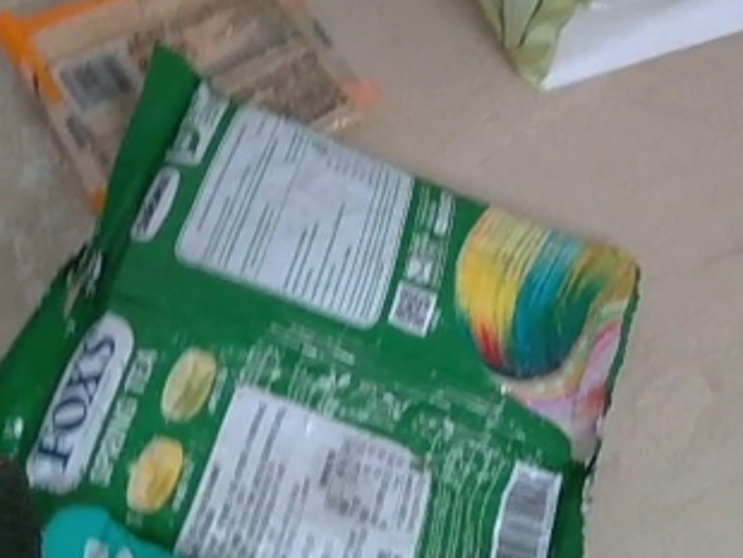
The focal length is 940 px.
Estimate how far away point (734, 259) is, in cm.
33.1
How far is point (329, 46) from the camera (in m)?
0.319
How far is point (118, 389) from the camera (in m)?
0.236
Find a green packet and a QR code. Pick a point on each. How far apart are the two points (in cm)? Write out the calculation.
Green packet: pixel (319, 370), depth ~ 25.2 cm
QR code: pixel (415, 305), depth ~ 26.3 cm
Offset across the image ~ 3.1 cm
Depth offset = 26.3 - 25.2 = 1.1 cm
Distance = sqrt(offset across the image**2 + depth offset**2) = sqrt(3.1**2 + 1.1**2) = 3.3 cm
